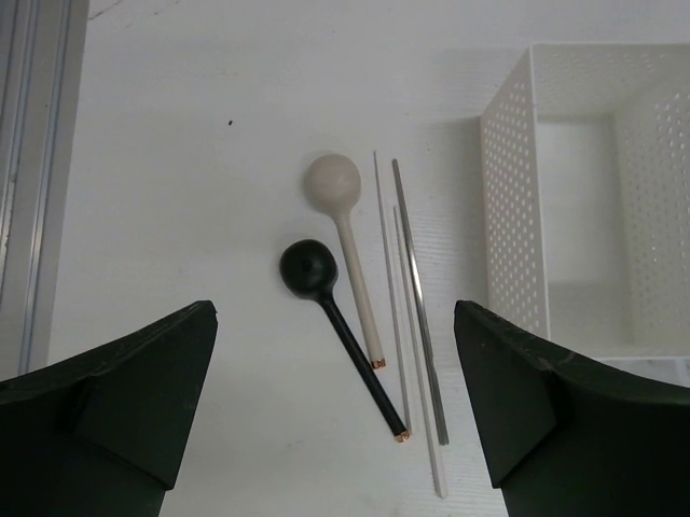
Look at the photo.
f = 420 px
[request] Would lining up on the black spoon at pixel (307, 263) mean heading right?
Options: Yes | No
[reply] No
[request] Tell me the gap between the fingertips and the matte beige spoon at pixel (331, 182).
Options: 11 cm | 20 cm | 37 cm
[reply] 20 cm
